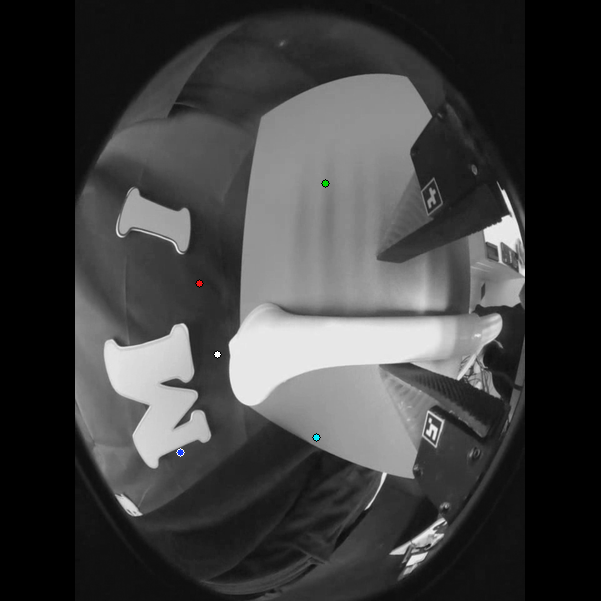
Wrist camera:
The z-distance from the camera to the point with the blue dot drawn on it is 342mm.
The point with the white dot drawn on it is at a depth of 515mm.
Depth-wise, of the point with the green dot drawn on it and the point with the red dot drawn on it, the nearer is the point with the green dot drawn on it.
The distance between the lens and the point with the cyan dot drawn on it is 223mm.
